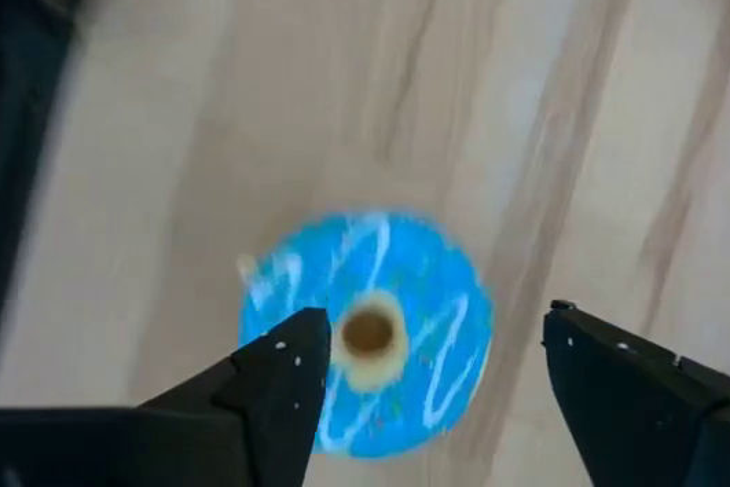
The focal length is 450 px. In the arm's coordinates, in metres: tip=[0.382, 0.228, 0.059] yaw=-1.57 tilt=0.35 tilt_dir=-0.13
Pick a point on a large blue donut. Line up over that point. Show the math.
Large blue donut: pixel (369, 333)
Where the gripper would land: (423, 299)
Error right in the picture ≈ -0.016 m
Error up in the picture ≈ -0.012 m
Picture right, in the arm's axes = (cos(yaw), sin(yaw)) = (cos(-1.57), sin(-1.57)) = (0.001, -1.000)
Picture up, in the arm's axes = (-sin(yaw), cos(yaw)) = (1.000, 0.001)
Move = error right * picture right + error up * picture up = -0.016 * (0.001, -1.000) + (-0.012) * (1.000, 0.001) = (-0.012, 0.016) m
Target = tip + move = (0.382, 0.228) + (-0.012, 0.016) = (0.370, 0.244) m
Distance to move = sqrt((-0.012)^2 + 0.016^2) = 0.02000 m
Lined up before moving (within 0.02 m)? 0.02000 >= 0.02, so no
